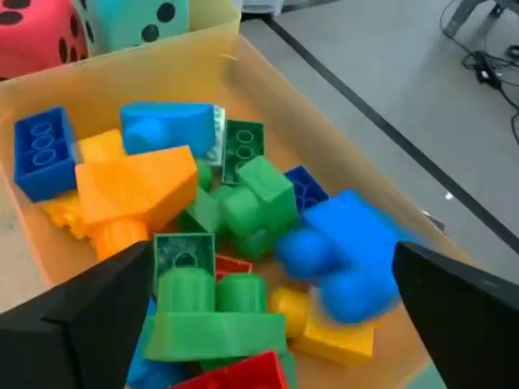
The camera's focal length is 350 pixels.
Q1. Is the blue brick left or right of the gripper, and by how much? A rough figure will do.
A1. 4 centimeters right

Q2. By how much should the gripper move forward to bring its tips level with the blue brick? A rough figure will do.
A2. about 7 centimeters

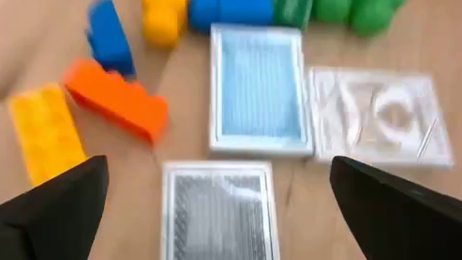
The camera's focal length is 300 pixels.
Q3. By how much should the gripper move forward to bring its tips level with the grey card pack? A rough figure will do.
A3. about 6 centimeters

